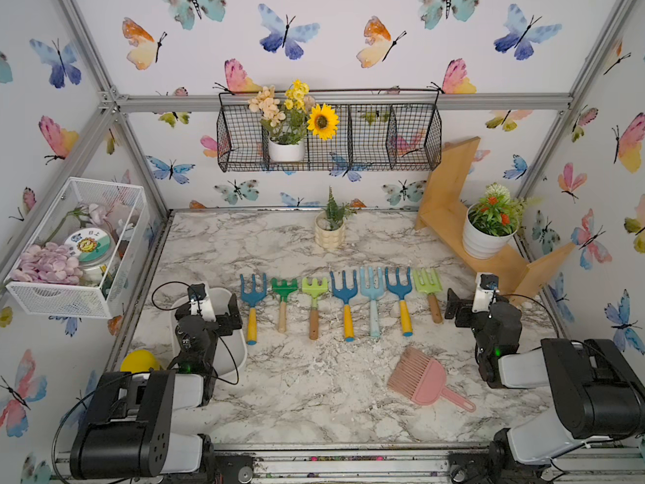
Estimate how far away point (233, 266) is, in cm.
109.4
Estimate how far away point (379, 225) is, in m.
1.202
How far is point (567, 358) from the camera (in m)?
0.502
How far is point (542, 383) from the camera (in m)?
0.590
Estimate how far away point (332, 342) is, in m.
0.944
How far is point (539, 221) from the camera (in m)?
1.146
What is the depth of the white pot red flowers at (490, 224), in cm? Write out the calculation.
Endpoints: (469, 254), (510, 193)
Real span ≈ 18.3 cm
Span in the image = √((510 - 469)² + (254 - 193)²) = 73 px
Focal length ≈ 370 px
Depth = focal length · real span / span in the image = 370 · 18.3 / 73 = 92.8 cm
